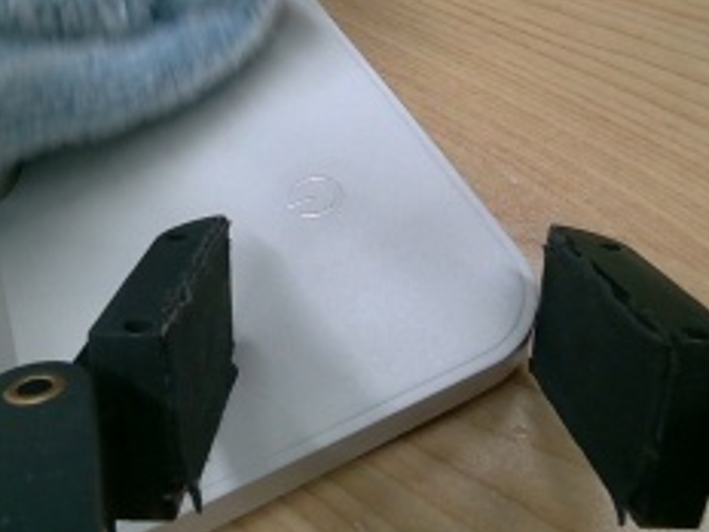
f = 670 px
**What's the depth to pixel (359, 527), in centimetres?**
I'd say 10.4 centimetres.

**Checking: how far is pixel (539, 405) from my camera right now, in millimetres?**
The camera is 111 millimetres from pixel (539, 405).

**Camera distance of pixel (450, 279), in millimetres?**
Looks like 111 millimetres.

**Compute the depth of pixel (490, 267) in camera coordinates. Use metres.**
About 0.108 metres from the camera.

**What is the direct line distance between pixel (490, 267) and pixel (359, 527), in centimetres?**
~4.6 centimetres

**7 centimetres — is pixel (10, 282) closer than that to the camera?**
no

